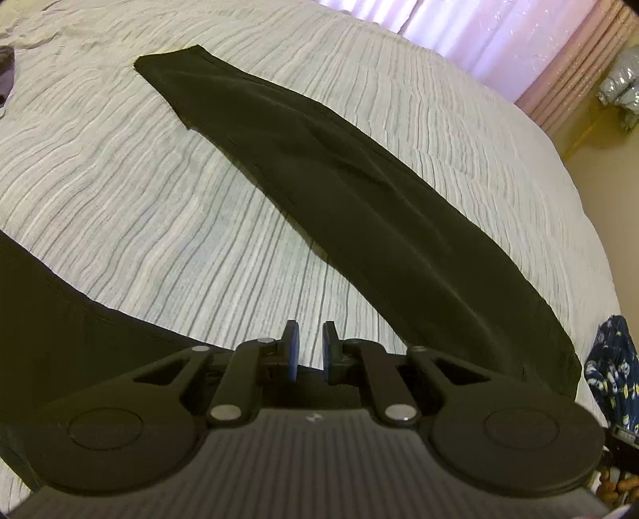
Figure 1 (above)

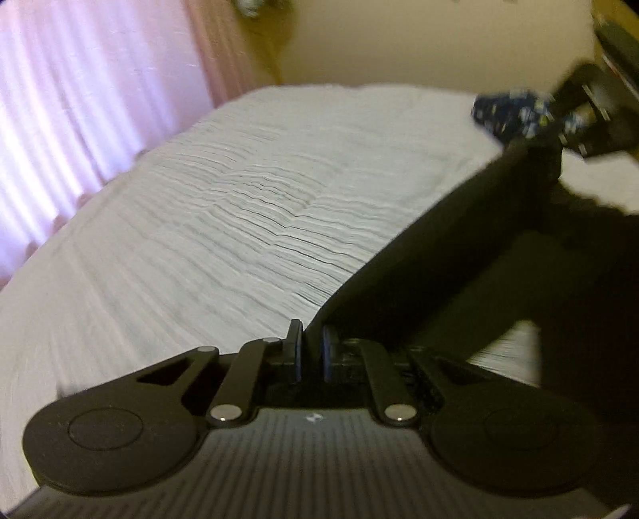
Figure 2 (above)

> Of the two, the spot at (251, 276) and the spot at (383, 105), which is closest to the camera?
The spot at (251, 276)
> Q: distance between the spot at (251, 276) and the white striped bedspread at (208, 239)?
Around 0.113 meters
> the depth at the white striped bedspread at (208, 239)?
Around 0.412 meters
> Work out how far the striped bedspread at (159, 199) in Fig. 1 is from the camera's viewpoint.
Around 0.257 meters
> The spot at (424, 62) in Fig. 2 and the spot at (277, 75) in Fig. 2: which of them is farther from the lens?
The spot at (277, 75) in Fig. 2
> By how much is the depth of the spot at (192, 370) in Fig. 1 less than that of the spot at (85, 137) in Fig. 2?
0.961 meters
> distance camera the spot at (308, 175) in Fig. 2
Around 0.475 meters
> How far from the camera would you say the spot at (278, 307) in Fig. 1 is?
Around 0.238 meters
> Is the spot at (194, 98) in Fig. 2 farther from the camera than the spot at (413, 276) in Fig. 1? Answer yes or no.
Yes
